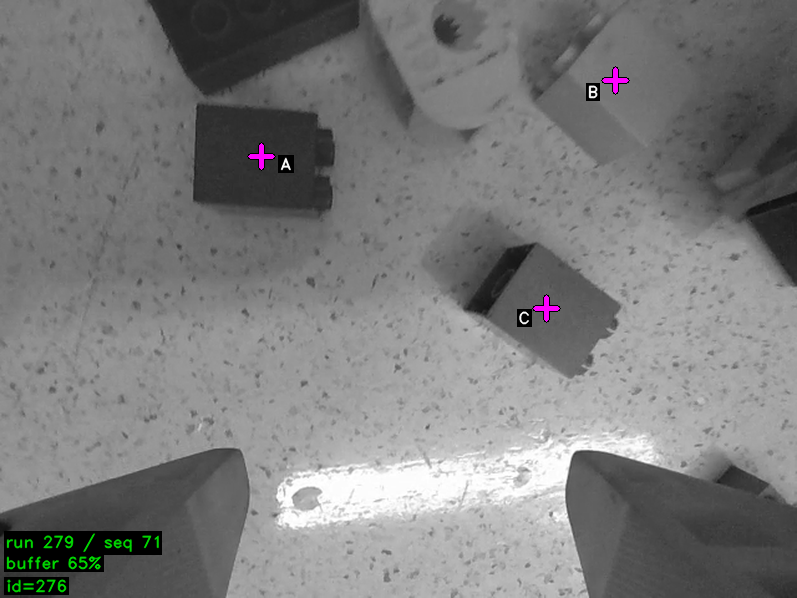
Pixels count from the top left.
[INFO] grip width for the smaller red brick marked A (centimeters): 3.2
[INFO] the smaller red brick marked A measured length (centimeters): 4.5
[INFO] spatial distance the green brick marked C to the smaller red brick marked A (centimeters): 10.6
